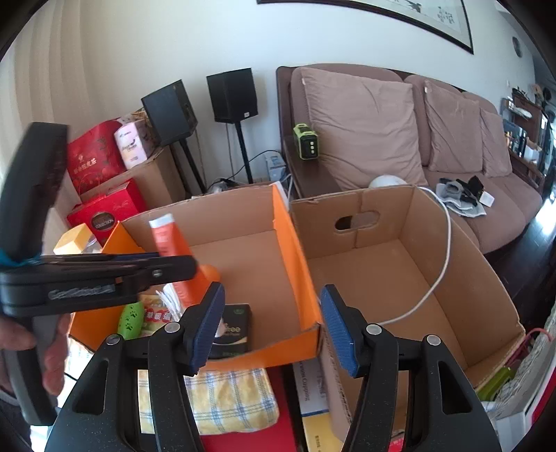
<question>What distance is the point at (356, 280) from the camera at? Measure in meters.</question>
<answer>About 0.37 m.</answer>
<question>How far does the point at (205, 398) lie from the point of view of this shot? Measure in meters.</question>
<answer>About 0.18 m.</answer>
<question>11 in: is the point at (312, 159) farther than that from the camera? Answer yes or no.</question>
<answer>Yes.</answer>
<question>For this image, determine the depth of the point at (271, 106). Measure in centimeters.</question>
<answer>About 93 cm.</answer>
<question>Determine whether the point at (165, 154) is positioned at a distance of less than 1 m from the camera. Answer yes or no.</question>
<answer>Yes.</answer>
